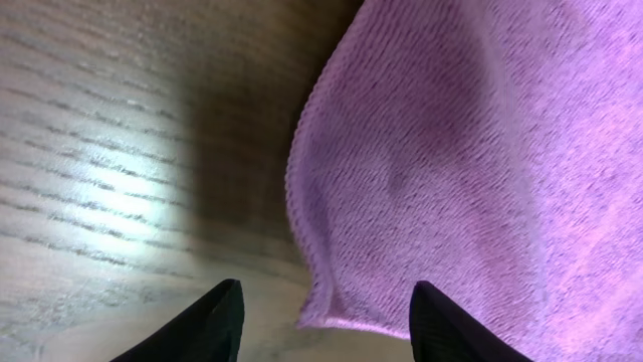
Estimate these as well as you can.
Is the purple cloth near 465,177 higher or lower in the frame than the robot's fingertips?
In the frame, the purple cloth near 465,177 appears higher than the robot's fingertips.
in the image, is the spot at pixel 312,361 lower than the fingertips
Yes.
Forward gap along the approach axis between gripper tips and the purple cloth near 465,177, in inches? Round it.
2 in along the approach axis.
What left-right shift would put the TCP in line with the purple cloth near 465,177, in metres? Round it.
Just about 0.06 m right.
